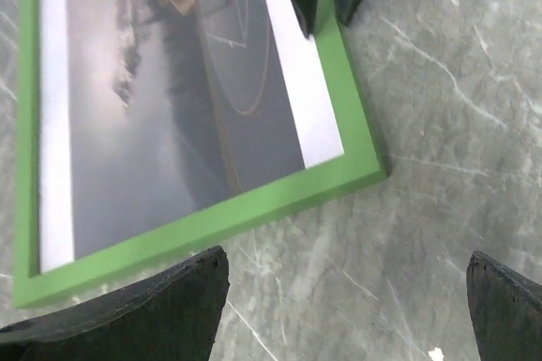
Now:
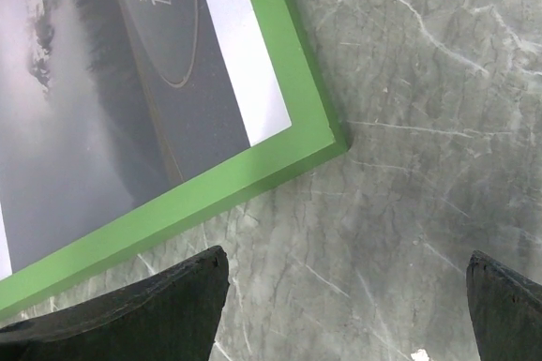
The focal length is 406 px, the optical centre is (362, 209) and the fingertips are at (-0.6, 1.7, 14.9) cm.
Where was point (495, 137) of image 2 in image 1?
[510, 178]
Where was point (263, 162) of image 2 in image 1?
[314, 182]
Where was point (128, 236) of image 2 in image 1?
[186, 235]
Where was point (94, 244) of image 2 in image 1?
[153, 240]
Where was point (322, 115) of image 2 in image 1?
[370, 148]
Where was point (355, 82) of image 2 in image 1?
[397, 125]
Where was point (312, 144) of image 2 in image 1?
[359, 170]
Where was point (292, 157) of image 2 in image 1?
[340, 180]
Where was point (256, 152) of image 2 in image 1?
[309, 173]
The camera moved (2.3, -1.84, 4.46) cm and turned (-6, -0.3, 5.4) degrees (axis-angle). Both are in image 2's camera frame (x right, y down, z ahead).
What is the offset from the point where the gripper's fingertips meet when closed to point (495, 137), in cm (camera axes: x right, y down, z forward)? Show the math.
Same point in image 1: (510, 178)
Lens distortion: small
Corrected for the turn = (510, 178) rotated by (6, 0.3, -5.4) degrees = (509, 120)
Parallax in y = 120 - 137 = -17 px
Pixels from centre = 120 - 209 = -89 px
Depth = (focal length * move down - pixels from centre * move ahead) / parallax = (406 * (-1.84) - (-89) * 4.46) / (-17) = (-747.04 - (-396.94)) / (-17) = -350.1 / (-17) = 20.6 cm
Right of the camera = (x - centre x) * depth / focal length = (495 - 362) * 20.6 / 406 = 6.7 cm
Down from the camera = (y - centre y) * depth / focal length = (137 - 209) * 20.6 / 406 = -3.7 cm
Offset = (right, down, depth) - fingertips = (6.7, -3.7, 20.6) - (-0.6, 1.7, 14.9) = (7.3, -5.4, 5.7) cm
Between the fingers? no
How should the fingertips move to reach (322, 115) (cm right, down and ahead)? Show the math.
Same point in image 1: (370, 148)
Lens distortion: small
Corrected for the turn = (370, 148) rotated by (6, 0.3, -5.4) degrees = (364, 103)
Parallax in x = 364 - 322 = 42 px
Pixels from centre = 364 - 362 = 2 px
Depth = (focal length * move right - pixels from centre * move ahead) / parallax = (406 * 2.3 - 2 * 4.46) / 42 = (933.8 - 8.92) / 42 = 924.88 / 42 = 22.0 cm
Right of the camera = (x - centre x) * depth / focal length = (322 - 362) * 22.0 / 406 = -2.2 cm
Down from the camera = (y - centre y) * depth / focal length = (115 - 209) * 22.0 / 406 = -5.1 cm
Offset = (right, down, depth) - fingertips = (-2.2, -5.1, 22.0) - (-0.6, 1.7, 14.9) = (-1.6, -6.8, 7.1) cm
Between the fingers? no
